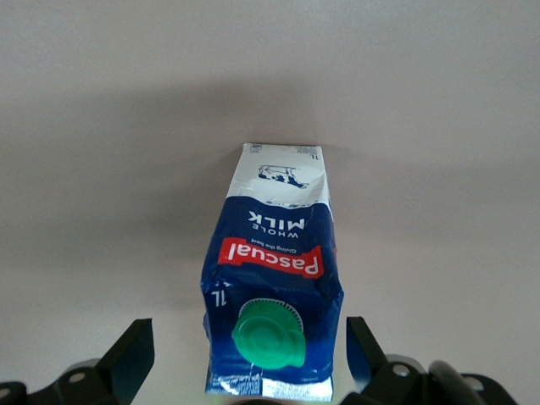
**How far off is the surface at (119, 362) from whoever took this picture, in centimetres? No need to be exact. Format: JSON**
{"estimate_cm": 12}

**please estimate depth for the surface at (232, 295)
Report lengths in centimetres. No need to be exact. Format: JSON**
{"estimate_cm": 15}

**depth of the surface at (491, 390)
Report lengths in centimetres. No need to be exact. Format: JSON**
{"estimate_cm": 9}

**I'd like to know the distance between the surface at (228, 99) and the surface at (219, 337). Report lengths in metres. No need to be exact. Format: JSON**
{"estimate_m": 0.21}

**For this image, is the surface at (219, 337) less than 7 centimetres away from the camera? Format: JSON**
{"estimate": false}

